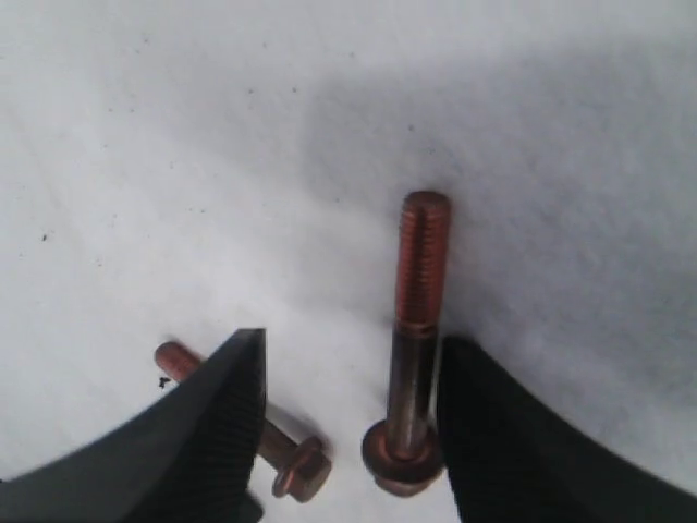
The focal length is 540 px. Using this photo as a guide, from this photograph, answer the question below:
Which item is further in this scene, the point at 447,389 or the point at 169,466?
the point at 447,389

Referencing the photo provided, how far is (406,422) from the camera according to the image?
0.12 metres

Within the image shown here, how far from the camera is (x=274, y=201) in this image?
0.12 metres

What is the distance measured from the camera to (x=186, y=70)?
0.12 m

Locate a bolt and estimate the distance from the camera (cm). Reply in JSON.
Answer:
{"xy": [420, 316], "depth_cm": 10.7}

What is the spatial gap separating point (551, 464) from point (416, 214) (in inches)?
1.79

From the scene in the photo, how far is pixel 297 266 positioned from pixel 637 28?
0.08 metres

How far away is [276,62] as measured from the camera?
10.5 centimetres

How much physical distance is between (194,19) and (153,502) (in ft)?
0.29

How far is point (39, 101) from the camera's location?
15.3 centimetres

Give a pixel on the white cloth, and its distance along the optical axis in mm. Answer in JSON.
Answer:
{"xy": [164, 162], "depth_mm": 136}

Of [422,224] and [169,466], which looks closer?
[169,466]

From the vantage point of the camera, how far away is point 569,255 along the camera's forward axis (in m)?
0.09

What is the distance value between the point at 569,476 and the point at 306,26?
0.08 m

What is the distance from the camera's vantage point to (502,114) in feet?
0.28

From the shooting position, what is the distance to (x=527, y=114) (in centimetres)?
8.5

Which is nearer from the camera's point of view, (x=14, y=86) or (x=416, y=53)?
(x=416, y=53)

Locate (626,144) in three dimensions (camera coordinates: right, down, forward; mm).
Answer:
(41, -14, 79)

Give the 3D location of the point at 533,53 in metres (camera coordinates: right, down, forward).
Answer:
(0.027, -0.027, 0.080)
